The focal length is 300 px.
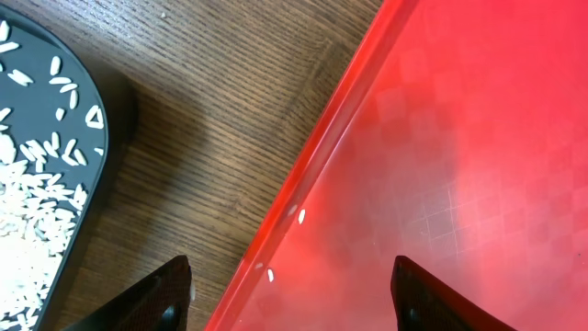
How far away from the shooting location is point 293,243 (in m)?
0.135

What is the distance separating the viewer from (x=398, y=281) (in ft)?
0.299

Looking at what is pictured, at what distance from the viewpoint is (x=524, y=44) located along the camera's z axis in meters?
0.125

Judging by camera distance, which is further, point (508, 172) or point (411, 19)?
point (508, 172)

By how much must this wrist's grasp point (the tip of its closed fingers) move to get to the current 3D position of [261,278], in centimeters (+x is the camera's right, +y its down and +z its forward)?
(-1.5, 1.8, 4.2)

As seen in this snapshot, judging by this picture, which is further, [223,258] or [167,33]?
[223,258]

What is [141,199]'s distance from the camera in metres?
0.122

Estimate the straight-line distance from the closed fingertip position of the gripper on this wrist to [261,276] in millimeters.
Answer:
47

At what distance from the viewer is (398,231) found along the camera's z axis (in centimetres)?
14.1

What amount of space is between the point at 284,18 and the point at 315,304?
0.129 metres

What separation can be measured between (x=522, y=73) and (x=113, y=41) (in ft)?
0.544

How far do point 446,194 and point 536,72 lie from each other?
0.065 meters

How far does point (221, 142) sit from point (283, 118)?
1.06 inches

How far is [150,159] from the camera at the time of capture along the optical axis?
0.118 m

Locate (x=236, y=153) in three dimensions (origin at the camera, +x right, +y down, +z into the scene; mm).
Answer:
(-24, -6, 123)

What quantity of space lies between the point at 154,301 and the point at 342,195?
0.084 m

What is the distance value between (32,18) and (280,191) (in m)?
0.107

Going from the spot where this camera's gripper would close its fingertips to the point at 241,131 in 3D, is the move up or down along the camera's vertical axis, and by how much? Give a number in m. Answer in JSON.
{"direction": "up", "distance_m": 0.048}

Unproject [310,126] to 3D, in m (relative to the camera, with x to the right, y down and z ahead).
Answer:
(0.006, -0.017, 0.124)

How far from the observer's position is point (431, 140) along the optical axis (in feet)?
0.429

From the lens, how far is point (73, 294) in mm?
129

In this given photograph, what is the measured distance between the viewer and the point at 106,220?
12.2cm

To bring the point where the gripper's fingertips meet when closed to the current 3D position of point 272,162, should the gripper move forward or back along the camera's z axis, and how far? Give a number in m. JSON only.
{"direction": "forward", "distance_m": 0.031}

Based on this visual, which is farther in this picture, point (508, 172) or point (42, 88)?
point (508, 172)

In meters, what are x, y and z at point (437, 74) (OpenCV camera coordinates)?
(0.060, -0.039, 0.124)
